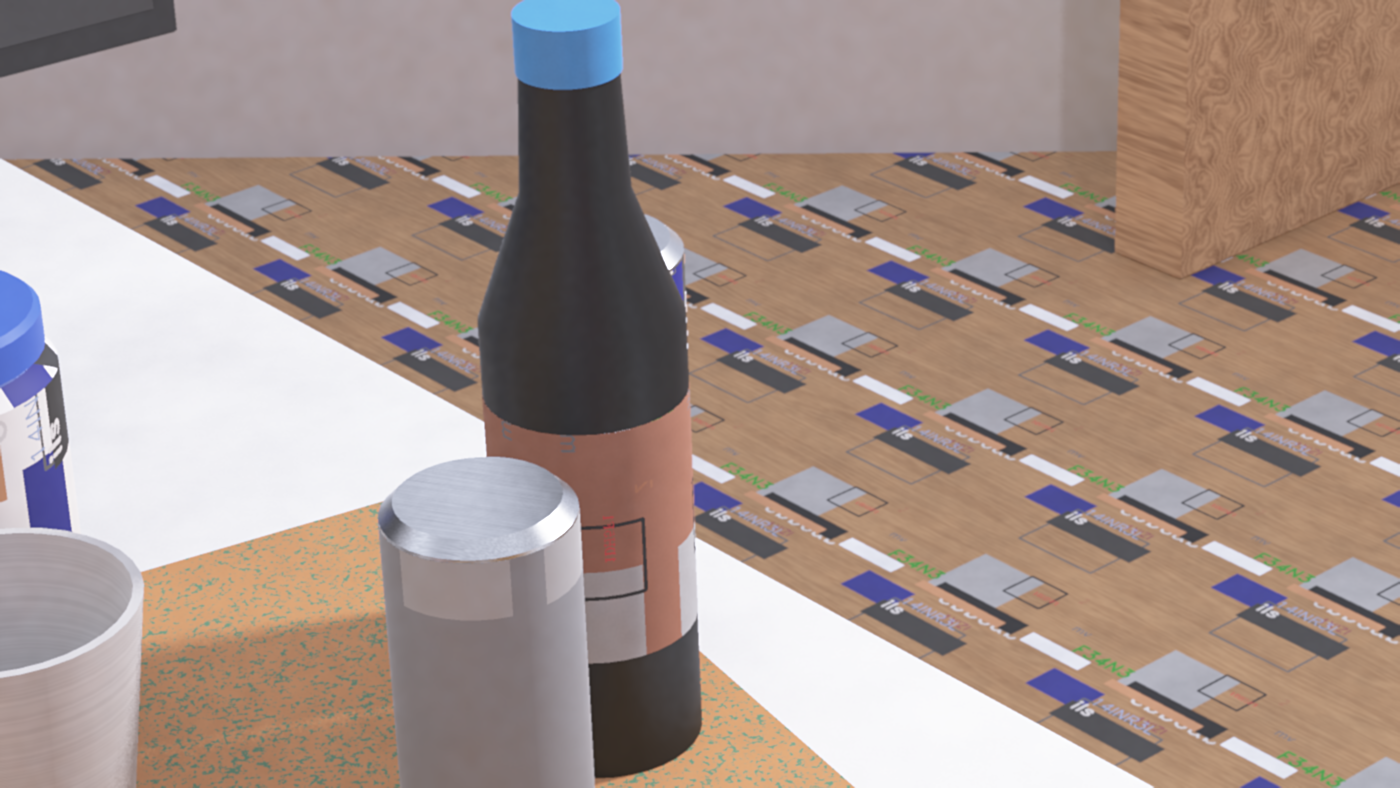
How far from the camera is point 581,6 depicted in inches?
39.34

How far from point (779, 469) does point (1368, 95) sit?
813 millimetres

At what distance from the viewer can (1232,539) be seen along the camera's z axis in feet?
10.080

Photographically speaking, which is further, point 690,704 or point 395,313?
point 395,313

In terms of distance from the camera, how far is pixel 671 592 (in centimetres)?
105.8

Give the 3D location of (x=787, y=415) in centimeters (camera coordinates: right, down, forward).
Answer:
(8.0, 2.0, 330.2)

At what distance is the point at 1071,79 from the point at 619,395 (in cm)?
280.8

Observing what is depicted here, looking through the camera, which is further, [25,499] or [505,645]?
[25,499]

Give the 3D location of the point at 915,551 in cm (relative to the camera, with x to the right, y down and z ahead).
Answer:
(18.3, 13.3, 307.2)

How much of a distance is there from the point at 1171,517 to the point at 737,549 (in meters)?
0.374

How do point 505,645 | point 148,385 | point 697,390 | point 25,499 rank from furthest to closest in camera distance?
point 697,390, point 148,385, point 25,499, point 505,645

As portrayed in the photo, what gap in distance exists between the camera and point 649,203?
373.2 centimetres

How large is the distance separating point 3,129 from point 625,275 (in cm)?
296.3

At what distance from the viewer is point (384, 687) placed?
1.125 metres

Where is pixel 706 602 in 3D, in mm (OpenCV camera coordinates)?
(2, 67, 1166)

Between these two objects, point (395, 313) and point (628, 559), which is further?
point (395, 313)

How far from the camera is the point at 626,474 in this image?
103.1 cm

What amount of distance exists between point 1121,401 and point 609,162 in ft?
7.667

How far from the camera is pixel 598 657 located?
3.464 ft

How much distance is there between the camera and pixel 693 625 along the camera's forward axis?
3.530 feet

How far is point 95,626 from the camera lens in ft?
3.389

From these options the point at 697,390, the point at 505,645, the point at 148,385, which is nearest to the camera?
the point at 505,645

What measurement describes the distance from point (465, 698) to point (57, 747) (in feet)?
0.386
